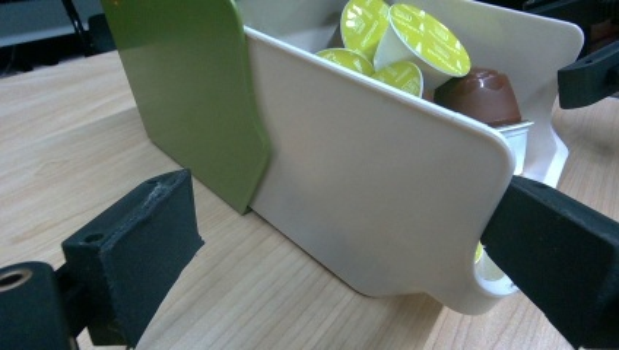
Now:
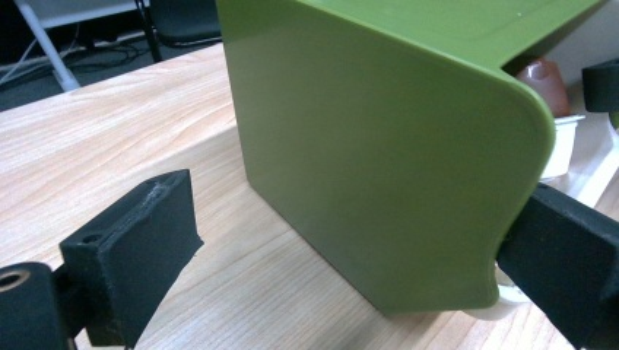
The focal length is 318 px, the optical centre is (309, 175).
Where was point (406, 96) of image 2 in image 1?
[187, 15]
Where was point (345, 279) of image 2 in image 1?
[217, 195]
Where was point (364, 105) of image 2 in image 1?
[176, 31]
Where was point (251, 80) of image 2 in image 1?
[126, 39]
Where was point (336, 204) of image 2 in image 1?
[190, 123]
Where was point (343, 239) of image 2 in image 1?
[203, 154]
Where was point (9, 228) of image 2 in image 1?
out of view
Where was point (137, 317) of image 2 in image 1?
on the gripper
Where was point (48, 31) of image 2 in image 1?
out of view
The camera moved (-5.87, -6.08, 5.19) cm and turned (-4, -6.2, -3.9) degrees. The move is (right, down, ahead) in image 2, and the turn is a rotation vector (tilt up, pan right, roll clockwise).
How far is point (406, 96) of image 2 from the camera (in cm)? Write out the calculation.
Same point in image 1: (187, 15)
Lens distortion: small
Without the rotation = (187, 15) rotated by (4, 6.2, 3.9) degrees = (233, -15)
Shift in x = 233 - 406 = -173 px
Pixels from centre = 233 - 309 = -76 px
Depth = (focal length · move right - pixels from centre · move ahead) / shift = (318 · (-5.87) - (-76) · 5.19) / (-173) = (-1866.66 - (-394.44)) / (-173) = -1472.22 / (-173) = 8.5 cm
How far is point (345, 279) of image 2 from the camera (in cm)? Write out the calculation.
Same point in image 1: (217, 195)
Lens distortion: small
Without the rotation = (217, 195) rotated by (4, 6.2, 3.9) degrees = (253, 168)
Shift in y = 168 - 279 = -111 px
Pixels from centre = 168 - 175 = -7 px
Depth = (focal length · move down - pixels from centre · move ahead) / shift = (318 · (-6.08) - (-7) · 5.19) / (-111) = (-1933.44 - (-36.33)) / (-111) = -1897.11 / (-111) = 17.1 cm
